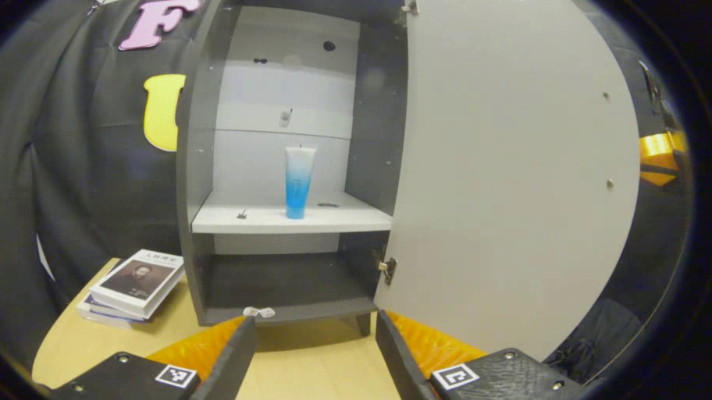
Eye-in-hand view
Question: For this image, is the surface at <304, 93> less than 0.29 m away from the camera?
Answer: nope

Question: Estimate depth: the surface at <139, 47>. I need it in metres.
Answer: about 0.505 m

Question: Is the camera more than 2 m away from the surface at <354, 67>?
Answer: nope

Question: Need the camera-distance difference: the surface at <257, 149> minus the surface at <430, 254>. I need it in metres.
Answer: about 0.227 m

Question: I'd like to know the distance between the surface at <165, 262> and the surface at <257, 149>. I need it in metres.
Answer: about 0.464 m

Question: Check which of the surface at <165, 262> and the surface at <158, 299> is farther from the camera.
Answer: the surface at <165, 262>

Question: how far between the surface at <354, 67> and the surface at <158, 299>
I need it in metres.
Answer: about 0.904 m

